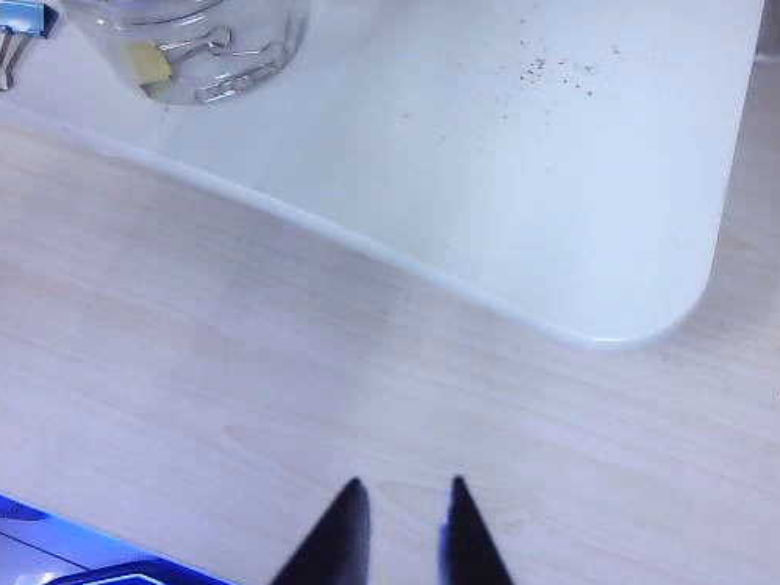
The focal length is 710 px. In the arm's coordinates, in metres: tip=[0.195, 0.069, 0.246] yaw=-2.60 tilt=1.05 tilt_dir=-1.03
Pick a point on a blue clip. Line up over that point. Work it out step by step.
Blue clip: at (24, 21)
Going straight down, the gripper lands at: (460, 562)
Gap right in the picture ≈ -0.215 m
Gap up in the picture ≈ 0.228 m
Picture right, in the arm's axes = (cos(yaw), sin(yaw)) = (cos(-2.60), sin(-2.60)) = (-0.857, -0.516)
Picture up, in the arm's axes = (-sin(yaw), cos(yaw)) = (0.516, -0.857)
Move = gap right × picture right + gap up × picture up = -0.215 × (-0.857, -0.516) + 0.228 × (0.516, -0.857) = (0.302, -0.084) m
Goal = tip + move = (0.195, 0.069) + (0.302, -0.084) = (0.497, -0.015) m
Length of the move = √(0.302² + (-0.084)²) = 0.313 m
Lined up before the move (within 0.02 m)? 0.313 ≥ 0.02, so no
